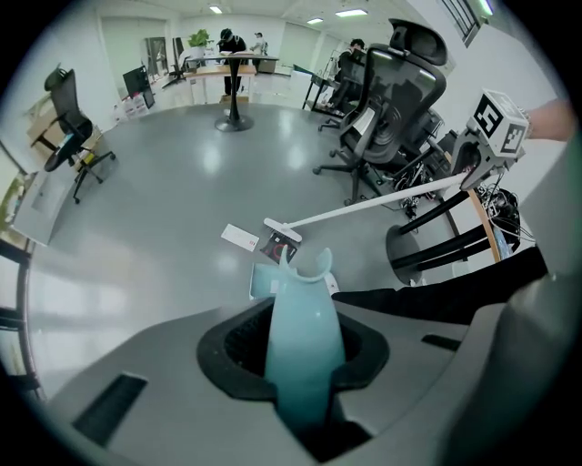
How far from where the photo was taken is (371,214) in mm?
1146

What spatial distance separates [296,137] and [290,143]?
161mm

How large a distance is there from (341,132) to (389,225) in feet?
3.097

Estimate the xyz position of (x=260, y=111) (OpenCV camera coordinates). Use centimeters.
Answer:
(-39.5, -165.3, 151.3)

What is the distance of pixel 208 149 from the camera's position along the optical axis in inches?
39.75

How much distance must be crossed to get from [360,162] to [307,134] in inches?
39.16

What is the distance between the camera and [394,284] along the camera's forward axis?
906 millimetres

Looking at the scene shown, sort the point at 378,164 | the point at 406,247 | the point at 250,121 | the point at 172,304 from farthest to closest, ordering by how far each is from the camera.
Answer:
the point at 250,121
the point at 406,247
the point at 378,164
the point at 172,304

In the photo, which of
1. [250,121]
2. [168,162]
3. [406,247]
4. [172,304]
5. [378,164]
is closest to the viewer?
[172,304]

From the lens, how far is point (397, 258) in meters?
1.018

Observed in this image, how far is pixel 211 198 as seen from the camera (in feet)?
2.720

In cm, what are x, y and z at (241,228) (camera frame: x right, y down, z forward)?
(-28.7, -1.8, 79.8)

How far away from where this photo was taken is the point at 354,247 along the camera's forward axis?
948 millimetres

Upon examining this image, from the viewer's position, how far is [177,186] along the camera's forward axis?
0.805m

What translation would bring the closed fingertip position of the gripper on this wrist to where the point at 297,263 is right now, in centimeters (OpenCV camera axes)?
(4.1, 13.3, 68.9)

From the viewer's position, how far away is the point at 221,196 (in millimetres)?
855

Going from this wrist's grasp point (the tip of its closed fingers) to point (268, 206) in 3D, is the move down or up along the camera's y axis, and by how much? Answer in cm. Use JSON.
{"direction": "up", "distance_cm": 22.7}

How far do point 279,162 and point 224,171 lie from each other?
46.9 cm

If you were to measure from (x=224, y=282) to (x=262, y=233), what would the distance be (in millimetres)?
351

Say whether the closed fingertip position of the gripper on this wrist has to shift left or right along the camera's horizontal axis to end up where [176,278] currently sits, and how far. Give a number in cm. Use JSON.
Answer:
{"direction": "left", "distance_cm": 60.6}

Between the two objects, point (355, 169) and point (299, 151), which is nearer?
point (355, 169)

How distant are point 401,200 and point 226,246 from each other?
1.839 meters

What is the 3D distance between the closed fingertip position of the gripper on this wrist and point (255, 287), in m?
0.646

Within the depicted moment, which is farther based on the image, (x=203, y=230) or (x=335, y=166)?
(x=335, y=166)

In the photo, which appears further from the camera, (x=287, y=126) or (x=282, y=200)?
(x=287, y=126)

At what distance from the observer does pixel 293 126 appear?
4.881 feet

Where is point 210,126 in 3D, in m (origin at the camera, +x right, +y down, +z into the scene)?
(-0.865, -1.164, 1.168)
